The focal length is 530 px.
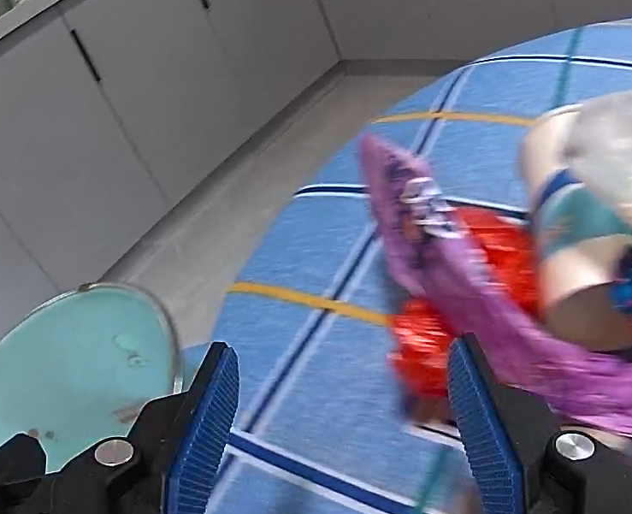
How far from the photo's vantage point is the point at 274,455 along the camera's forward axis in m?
0.197

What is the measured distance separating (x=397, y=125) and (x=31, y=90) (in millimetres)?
1051

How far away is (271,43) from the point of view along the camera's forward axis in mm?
1564

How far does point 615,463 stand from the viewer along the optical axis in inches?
2.86

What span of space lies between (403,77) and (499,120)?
1525 mm

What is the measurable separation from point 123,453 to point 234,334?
17.9 centimetres

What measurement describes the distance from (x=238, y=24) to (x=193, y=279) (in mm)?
757

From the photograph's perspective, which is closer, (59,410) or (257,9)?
(59,410)

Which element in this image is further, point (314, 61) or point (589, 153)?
point (314, 61)

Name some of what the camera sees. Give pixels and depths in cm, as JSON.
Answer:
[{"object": "purple wrapper", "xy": [456, 282], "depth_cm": 15.7}, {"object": "bin", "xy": [62, 351], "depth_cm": 38.5}]

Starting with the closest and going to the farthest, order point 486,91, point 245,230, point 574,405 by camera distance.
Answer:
point 574,405, point 486,91, point 245,230

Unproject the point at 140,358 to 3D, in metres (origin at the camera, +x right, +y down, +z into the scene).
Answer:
(-0.138, 0.081, 0.397)

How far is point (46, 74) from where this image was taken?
1.071 m

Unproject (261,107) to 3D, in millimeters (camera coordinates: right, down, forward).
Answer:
(-174, -467, 1608)

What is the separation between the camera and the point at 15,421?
0.365m

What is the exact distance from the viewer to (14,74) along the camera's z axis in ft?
3.313

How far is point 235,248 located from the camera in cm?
137.2

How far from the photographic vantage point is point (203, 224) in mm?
1501
